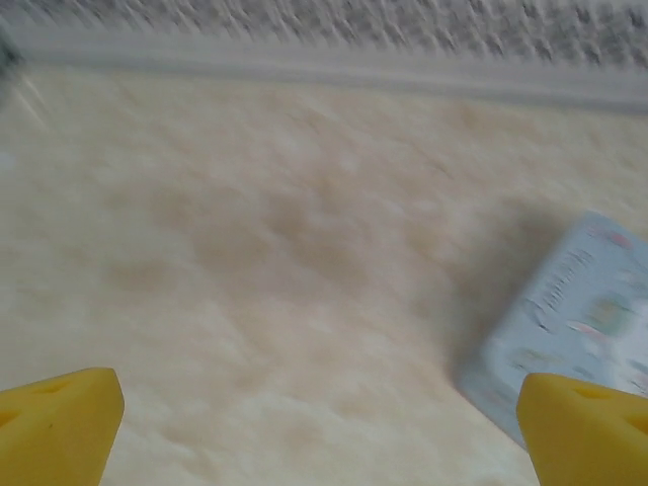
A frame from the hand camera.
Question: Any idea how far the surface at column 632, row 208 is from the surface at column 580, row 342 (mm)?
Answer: Straight line: 248 mm.

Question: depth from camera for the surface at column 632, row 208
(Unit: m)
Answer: Its depth is about 0.424 m.

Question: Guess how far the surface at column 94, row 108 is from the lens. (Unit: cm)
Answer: The depth is 46.1 cm.

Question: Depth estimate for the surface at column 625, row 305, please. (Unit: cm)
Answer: About 28.3 cm.

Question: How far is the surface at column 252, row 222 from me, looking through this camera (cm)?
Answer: 39.3 cm or so.

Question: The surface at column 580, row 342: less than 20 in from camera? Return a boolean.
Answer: true

